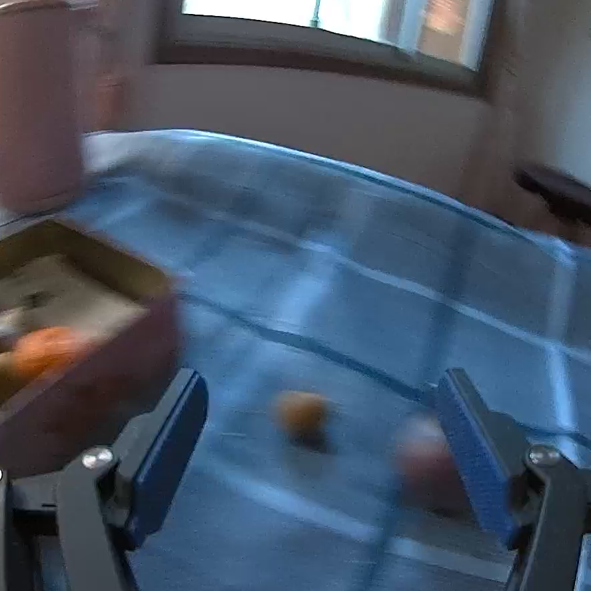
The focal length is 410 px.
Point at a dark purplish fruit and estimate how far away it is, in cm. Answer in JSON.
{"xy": [425, 457], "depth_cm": 16.5}
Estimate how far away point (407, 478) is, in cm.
17.1
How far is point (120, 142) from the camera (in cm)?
46.6
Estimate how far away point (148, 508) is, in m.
0.07
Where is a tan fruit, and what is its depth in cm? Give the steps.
Position in the image: (302, 414)
Edges: (276, 415), (328, 415)
Size in the image = 328 - 276 = 52 px
Actual size ~ 2.7 cm
Distance = focal length * actual size / size in the image = 410 * 2.7 / 52 = 21.3 cm
